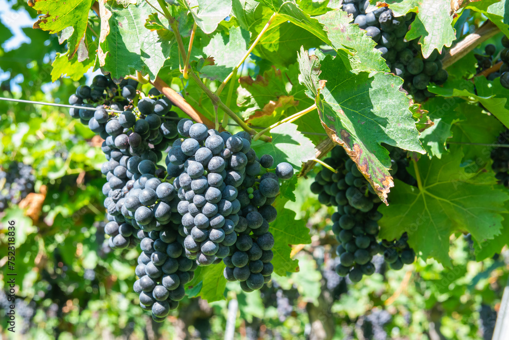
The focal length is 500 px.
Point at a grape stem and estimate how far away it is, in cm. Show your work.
Position in the image: (246, 54)
Edges: (216, 94), (276, 14)
Size in the image = √((276 - 216)² + (94 - 14)²) = 100 px
Actual size ≈ 8.6 cm
Depth = focal length · actual size / size in the image = 500 · 8.6 / 100 = 43.0 cm
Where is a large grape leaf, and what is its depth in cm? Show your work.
Position in the image: (361, 113)
Edges: (302, 49), (392, 185)
Size in the image = √((392 - 302)² + (185 - 49)²) = 163 px
Actual size ≈ 13.4 cm
Depth = focal length · actual size / size in the image = 500 · 13.4 / 163 = 41.1 cm
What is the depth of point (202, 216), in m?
0.37
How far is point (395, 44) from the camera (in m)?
0.50
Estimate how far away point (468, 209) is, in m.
0.53
